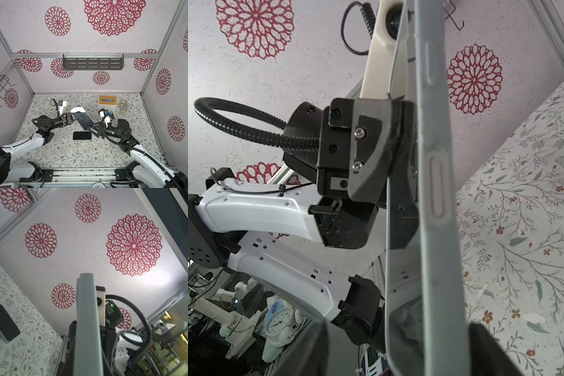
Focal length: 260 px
**Question:** Need to align with the phone case located at (434, 225): what's my horizontal and vertical correction (meters)? Use a full sentence.
**Answer:** For a straight-on approach to the phone case located at (434, 225), shift the end effector 0.009 m to the right and 0.052 m up.

**Question:** What's the distance from my viewpoint to the phone case located at (434, 225) (meters)? Use a full sentence.
**Answer:** Seen from the camera, the phone case located at (434, 225) lies at a depth of 0.065 m.

